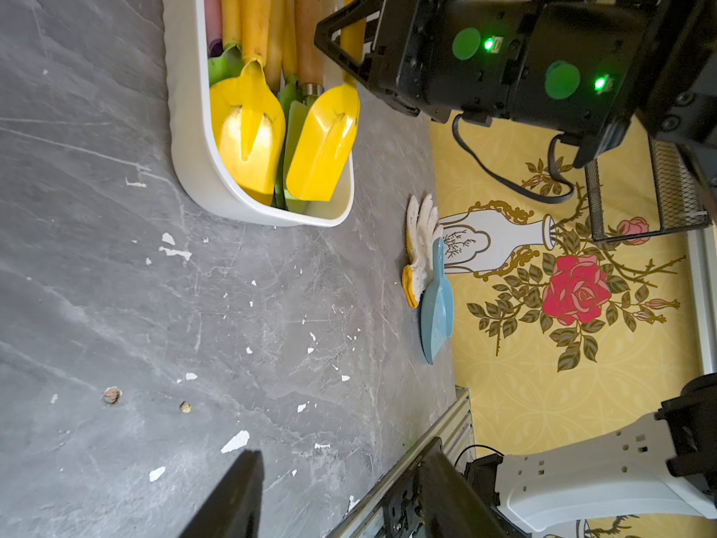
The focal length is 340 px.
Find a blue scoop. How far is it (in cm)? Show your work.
Position in the image: (439, 295)
Edges: (435, 356), (441, 238)
Span in pixels = sqrt((441 - 435)^2 + (356 - 238)^2) = 118 px
Real span: about 20.0 cm
Distance = focal length * real span / span in pixels = 340 * 20.0 / 118 = 57.6 cm
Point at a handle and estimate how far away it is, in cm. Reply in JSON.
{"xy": [309, 65], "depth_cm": 28.9}
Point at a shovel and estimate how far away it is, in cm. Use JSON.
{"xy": [245, 107], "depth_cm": 23.8}
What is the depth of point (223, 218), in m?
0.285
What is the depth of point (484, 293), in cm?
74.2
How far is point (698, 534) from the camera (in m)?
0.589
